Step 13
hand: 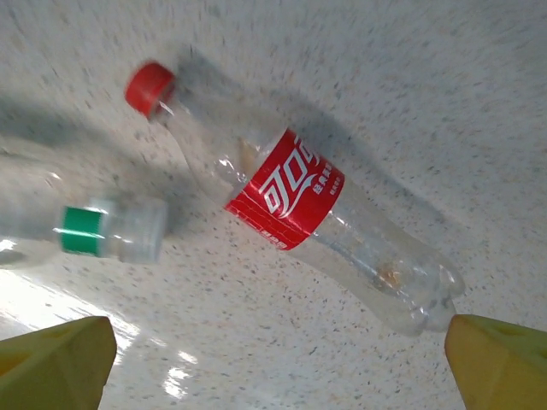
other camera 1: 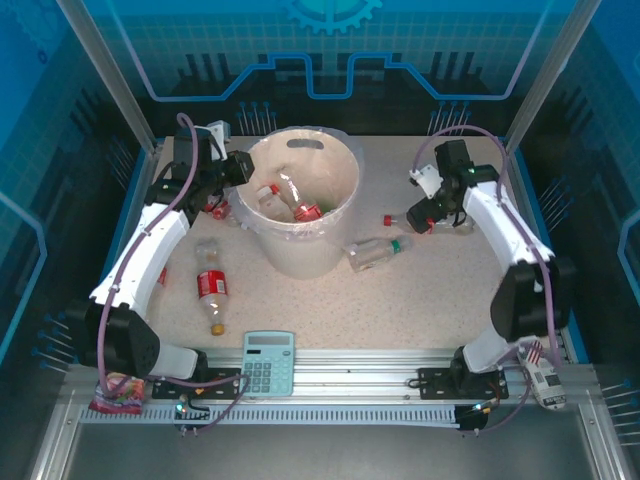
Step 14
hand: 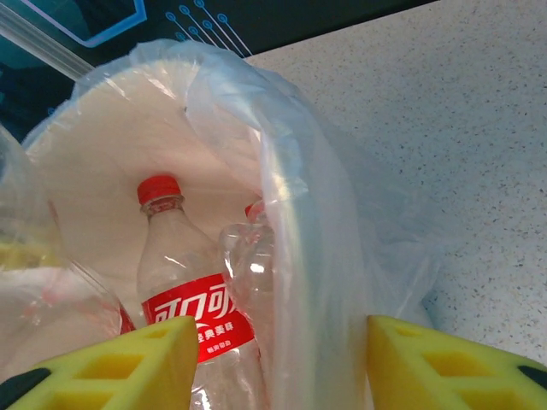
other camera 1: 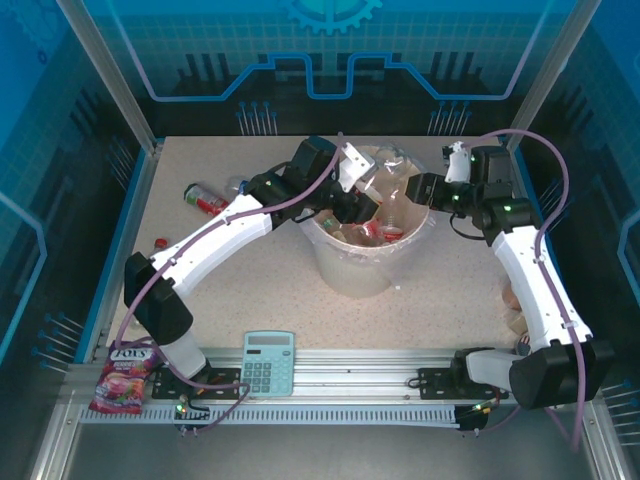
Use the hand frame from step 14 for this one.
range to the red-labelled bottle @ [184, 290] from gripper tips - 130mm.
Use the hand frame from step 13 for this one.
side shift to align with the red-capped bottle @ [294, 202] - Right 9mm.
